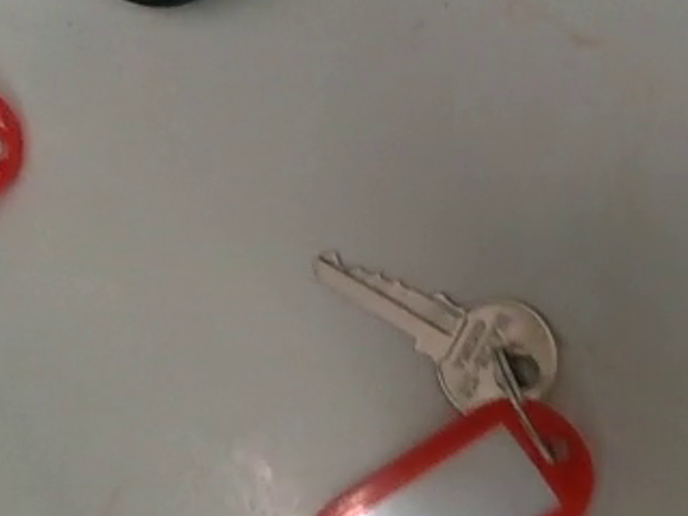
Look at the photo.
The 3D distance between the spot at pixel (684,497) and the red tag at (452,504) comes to three centimetres.
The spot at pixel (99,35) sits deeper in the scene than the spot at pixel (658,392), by three centimetres.
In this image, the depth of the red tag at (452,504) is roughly twelve centimetres.
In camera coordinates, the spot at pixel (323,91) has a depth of thirteen centimetres.
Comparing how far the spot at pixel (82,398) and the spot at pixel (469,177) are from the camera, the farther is the spot at pixel (82,398).
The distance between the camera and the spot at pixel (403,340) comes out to thirteen centimetres.
